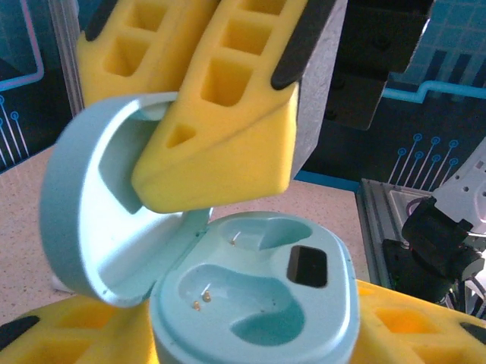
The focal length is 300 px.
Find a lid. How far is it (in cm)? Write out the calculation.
Location: (108, 246)
Opposite edges: (91, 105), (146, 298)
Span in the image = √((146 - 91)² + (298 - 105)²) = 201 px
Real span ≈ 3.9 cm
Distance from the camera = focal length · real span / span in the image = 300 · 3.9 / 201 = 5.8 cm
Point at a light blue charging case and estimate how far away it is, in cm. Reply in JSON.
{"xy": [248, 287], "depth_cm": 6.4}
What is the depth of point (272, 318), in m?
0.060
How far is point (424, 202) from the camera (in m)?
0.373
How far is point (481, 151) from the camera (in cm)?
32.2
